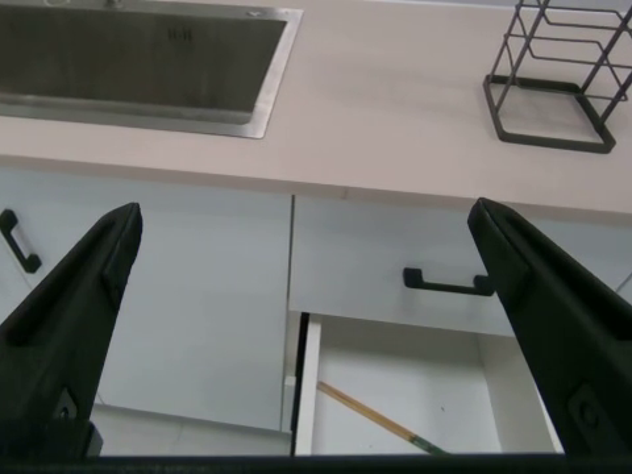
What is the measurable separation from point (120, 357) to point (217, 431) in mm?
316

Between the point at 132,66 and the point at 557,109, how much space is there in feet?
2.40

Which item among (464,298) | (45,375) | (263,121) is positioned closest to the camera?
(45,375)

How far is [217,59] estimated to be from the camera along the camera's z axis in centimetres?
80.6

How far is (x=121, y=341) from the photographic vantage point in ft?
2.28

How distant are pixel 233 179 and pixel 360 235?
0.517 ft

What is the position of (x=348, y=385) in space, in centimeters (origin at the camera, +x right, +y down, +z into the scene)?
(5.2, 24.8, 72.4)

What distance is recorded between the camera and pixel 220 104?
859 millimetres

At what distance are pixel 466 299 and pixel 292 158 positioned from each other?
0.29 metres

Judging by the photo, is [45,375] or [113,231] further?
[113,231]

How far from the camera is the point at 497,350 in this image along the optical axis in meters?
0.73

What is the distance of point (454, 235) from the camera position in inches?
19.28

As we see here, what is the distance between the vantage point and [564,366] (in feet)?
0.31

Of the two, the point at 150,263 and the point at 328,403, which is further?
the point at 328,403

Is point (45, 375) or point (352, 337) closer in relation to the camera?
point (45, 375)

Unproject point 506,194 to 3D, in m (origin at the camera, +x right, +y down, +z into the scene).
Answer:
(0.184, -0.041, 0.441)

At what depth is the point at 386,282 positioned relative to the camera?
552 mm

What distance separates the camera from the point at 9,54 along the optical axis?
0.82 metres

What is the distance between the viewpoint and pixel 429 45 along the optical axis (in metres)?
0.72

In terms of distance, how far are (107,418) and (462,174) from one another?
0.90 m

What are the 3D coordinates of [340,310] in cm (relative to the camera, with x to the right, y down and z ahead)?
(3.2, 10.1, 59.7)

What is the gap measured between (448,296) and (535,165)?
0.18 m

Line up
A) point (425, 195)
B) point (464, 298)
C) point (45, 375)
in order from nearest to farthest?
1. point (45, 375)
2. point (425, 195)
3. point (464, 298)
